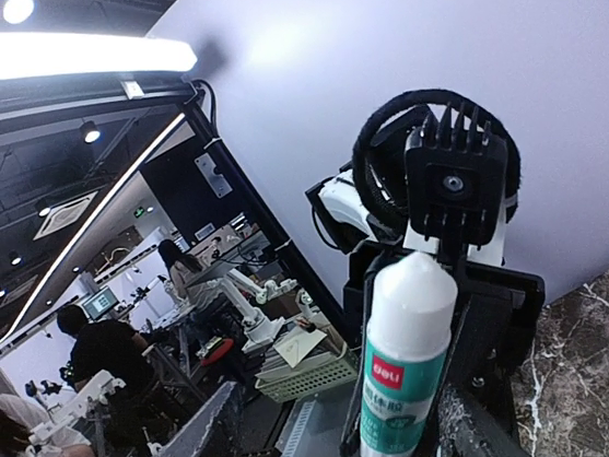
Query: How far away from the fingertips is the small white cap located at [413, 290]?
Result: 3.7 cm
Query: Shift needed to aim at the glue stick located at [409, 335], excluding any forward motion?
Result: 1.7 cm right, 2.2 cm up
Query: depth of the glue stick located at [409, 335]
Result: 8.8 cm
